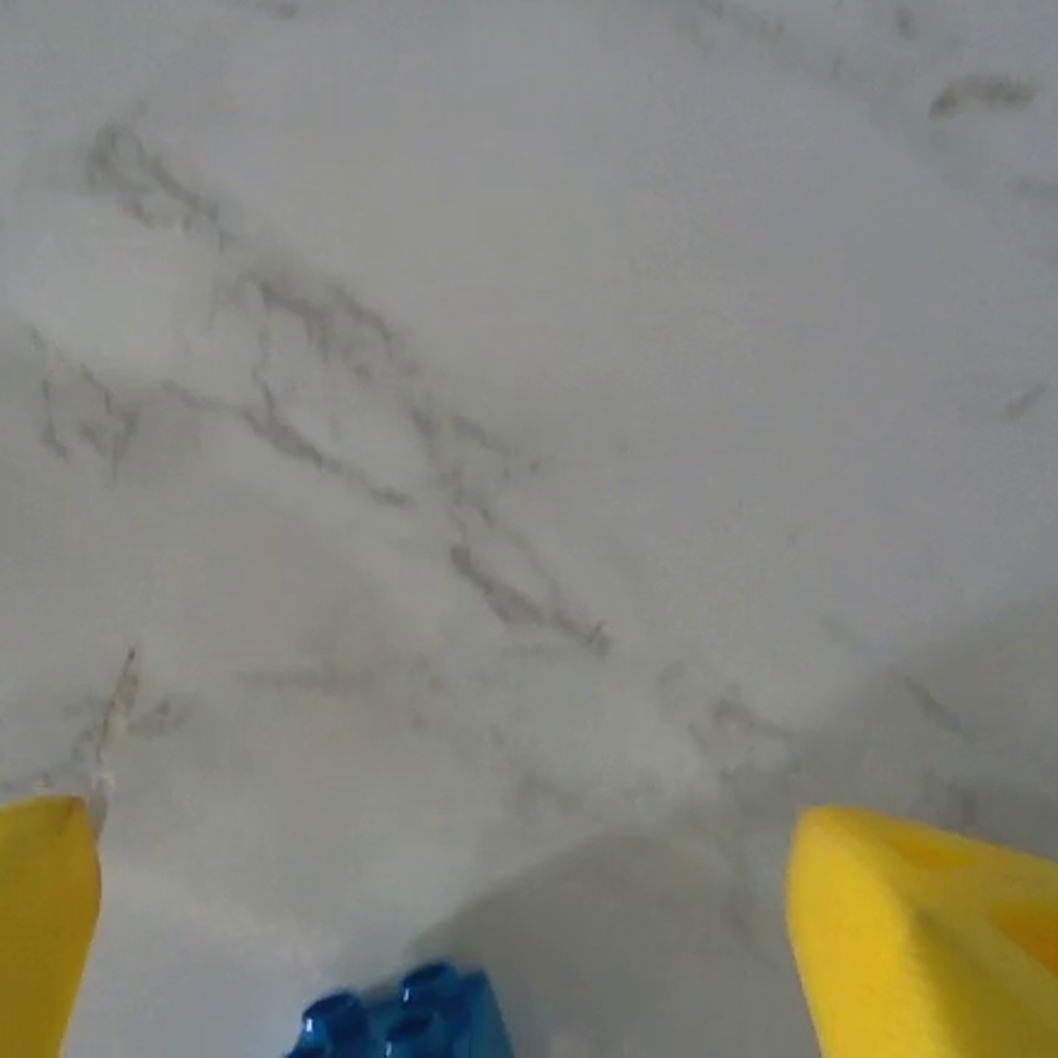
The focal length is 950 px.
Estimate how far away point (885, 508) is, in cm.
14.9
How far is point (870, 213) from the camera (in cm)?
15.2
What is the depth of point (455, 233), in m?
0.160
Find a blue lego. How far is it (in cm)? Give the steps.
Location: (440, 1010)
Edges: (305, 1009), (498, 1009)
Apparent span = 498 − 305 = 193 px
Actual span ≈ 2.9 cm
Distance from the camera = focal length × actual span / apparent span = 950 × 2.9 / 193 = 14.3 cm
